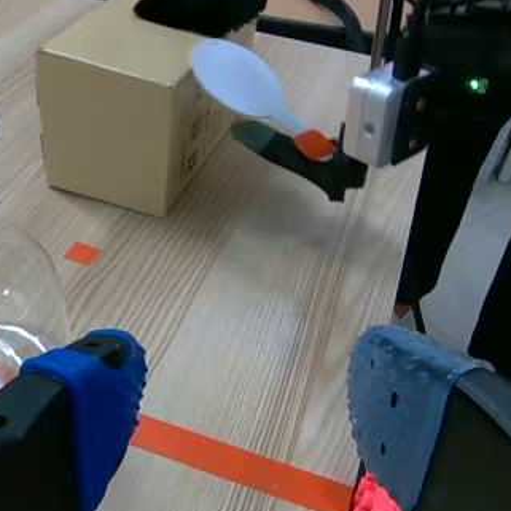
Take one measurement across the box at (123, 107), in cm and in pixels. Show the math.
Physical span: about 13.6 cm
Edges: (76, 22), (174, 199)
Apparent span = sqrt((174 - 76)^2 + (199 - 22)^2) = 202 px
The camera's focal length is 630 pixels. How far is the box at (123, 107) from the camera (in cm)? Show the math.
Depth = focal length * physical span / apparent span = 630 * 13.6 / 202 = 42.4 cm
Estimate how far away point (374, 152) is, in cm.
30.7
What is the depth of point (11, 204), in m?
0.45
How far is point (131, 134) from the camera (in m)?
0.42
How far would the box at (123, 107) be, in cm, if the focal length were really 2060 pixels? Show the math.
Depth = focal length * physical span / apparent span = 2060 * 13.6 / 202 = 138.7 cm
